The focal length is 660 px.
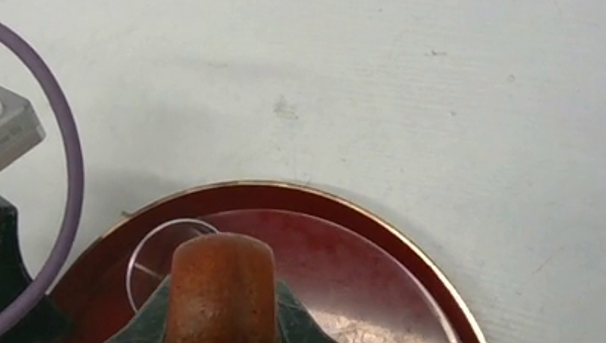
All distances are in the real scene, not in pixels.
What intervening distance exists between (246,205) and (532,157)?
0.568 feet

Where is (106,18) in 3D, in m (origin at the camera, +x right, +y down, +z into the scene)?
(-0.156, -0.121, 0.515)

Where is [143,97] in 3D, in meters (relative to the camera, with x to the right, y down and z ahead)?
(-0.118, -0.054, 0.480)

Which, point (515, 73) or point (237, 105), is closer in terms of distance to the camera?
point (515, 73)

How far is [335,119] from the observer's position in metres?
0.433

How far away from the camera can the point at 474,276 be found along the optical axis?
378mm

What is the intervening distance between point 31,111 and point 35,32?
0.796ft

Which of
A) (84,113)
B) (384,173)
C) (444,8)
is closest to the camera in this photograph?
(384,173)

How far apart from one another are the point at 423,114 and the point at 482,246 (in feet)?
0.295

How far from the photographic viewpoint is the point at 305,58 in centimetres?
45.5

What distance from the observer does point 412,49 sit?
436 millimetres

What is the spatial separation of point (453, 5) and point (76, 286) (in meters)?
0.308

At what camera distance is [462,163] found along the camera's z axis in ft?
1.319

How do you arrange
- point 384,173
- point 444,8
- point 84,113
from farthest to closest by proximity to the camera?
point 84,113 → point 444,8 → point 384,173

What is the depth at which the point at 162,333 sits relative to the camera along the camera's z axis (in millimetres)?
106

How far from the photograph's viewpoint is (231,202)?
0.424 metres

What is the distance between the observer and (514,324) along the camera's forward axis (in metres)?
0.364

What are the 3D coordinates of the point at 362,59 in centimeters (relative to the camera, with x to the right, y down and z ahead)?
(3.8, -7.3, 44.3)

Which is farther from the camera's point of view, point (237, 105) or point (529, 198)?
point (237, 105)

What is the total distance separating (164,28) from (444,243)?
0.263 metres

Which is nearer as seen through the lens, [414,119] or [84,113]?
[414,119]

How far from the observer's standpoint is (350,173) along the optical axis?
41.8cm

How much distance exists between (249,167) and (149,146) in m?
0.080
